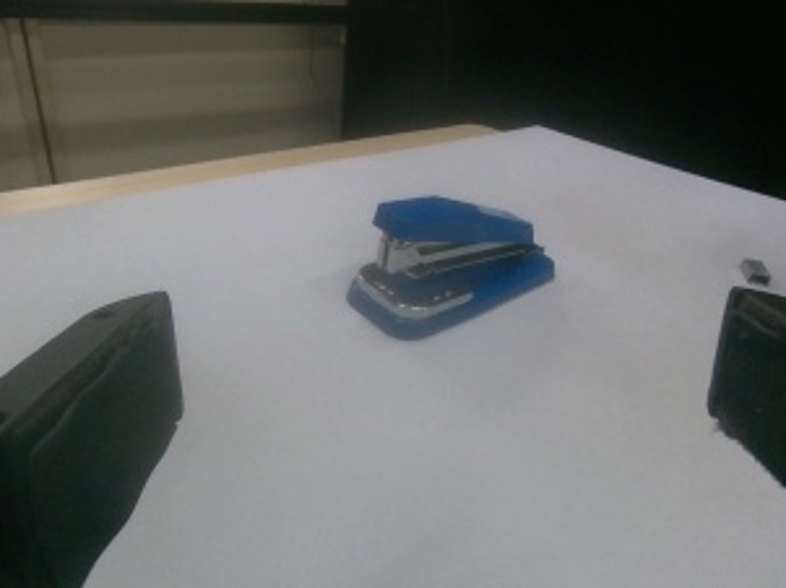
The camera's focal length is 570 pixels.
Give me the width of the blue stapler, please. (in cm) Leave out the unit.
6.6

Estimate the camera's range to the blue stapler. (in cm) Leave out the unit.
31.8

